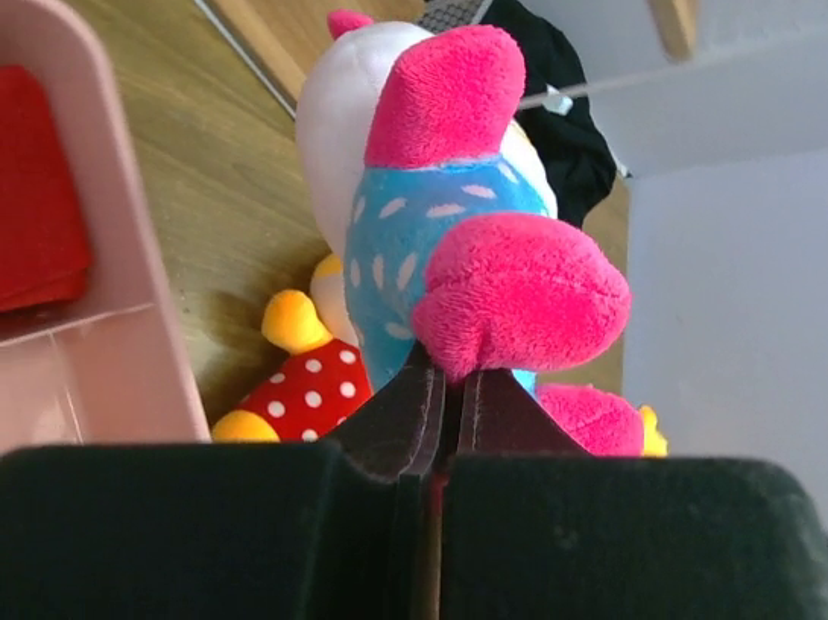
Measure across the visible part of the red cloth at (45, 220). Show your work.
Real size: about 7.8 cm
Endpoints: (45, 98), (45, 303)
Size in the image = 303 - 98 = 205 px
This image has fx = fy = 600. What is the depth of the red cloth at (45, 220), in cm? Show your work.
Depth = focal length * real size / size in the image = 600 * 7.8 / 205 = 22.8 cm
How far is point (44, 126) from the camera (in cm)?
22.4
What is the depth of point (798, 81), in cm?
75.9
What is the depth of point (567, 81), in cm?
71.0
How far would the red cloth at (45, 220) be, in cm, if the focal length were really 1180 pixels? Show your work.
Depth = focal length * real size / size in the image = 1180 * 7.8 / 205 = 44.9 cm
